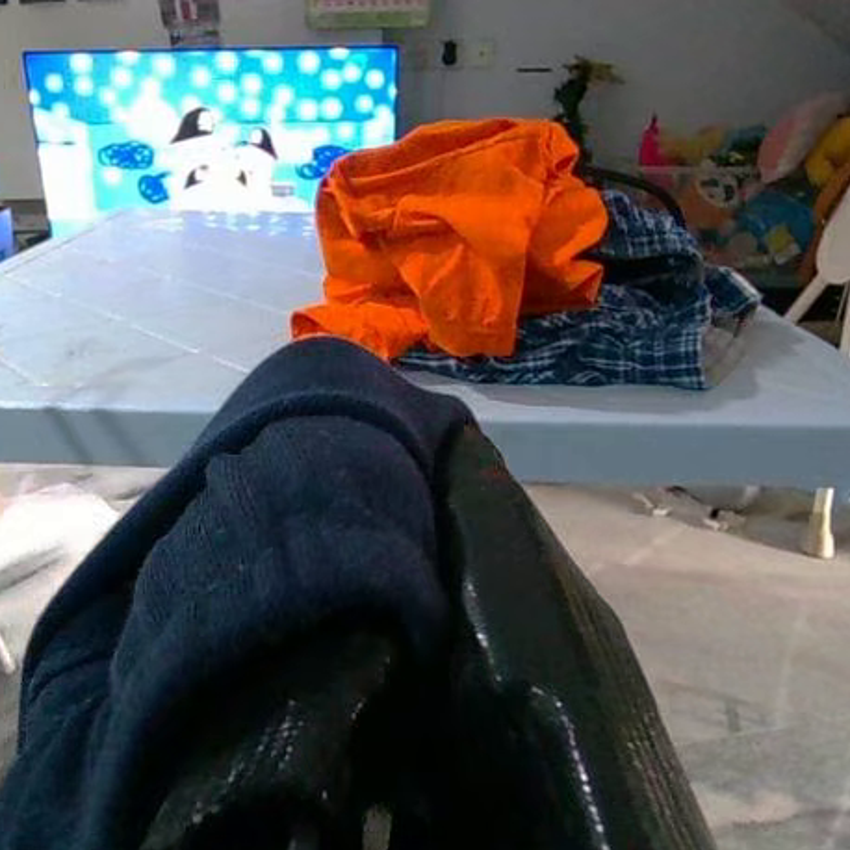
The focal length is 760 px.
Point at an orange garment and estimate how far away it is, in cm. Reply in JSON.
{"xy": [455, 227], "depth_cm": 46.4}
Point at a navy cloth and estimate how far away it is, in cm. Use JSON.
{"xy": [290, 524], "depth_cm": 6.4}
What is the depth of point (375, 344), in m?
0.522
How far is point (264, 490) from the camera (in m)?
0.067
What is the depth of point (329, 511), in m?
0.065
